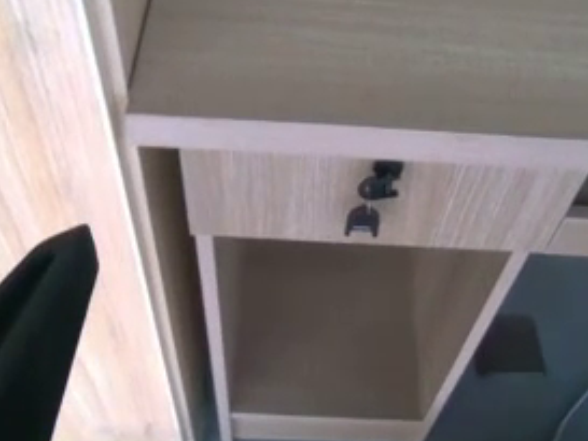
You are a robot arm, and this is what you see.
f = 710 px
How far into the scene is the spot at pixel (203, 100), counting from the camera?
Options: 43.8 centimetres | 115.9 centimetres | 71.2 centimetres | 188.5 centimetres
Answer: 43.8 centimetres
Depth of the spot at pixel (255, 54) from the viewer?
Options: 206.6 centimetres | 98.3 centimetres | 46.8 centimetres | 434.0 centimetres
Answer: 46.8 centimetres
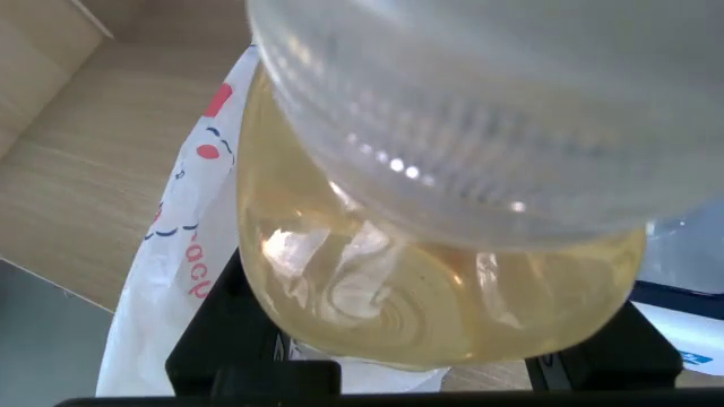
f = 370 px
How far into the scene is the bag near (180, 249), counting from the camera?
Options: 63.0 centimetres | 26.7 centimetres | 41.0 centimetres | 17.4 centimetres
Answer: 17.4 centimetres
Depth of the spot at pixel (678, 303) from the viewer?
Options: 3.0 centimetres | 17.3 centimetres | 9.6 centimetres | 5.4 centimetres
Answer: 17.3 centimetres
